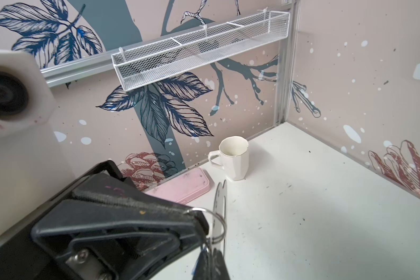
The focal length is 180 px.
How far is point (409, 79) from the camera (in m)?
0.404
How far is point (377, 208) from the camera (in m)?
0.433
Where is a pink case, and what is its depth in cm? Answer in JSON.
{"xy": [182, 185], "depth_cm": 54.9}
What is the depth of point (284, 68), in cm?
65.6
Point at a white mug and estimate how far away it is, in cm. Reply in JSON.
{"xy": [235, 160], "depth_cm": 49.1}
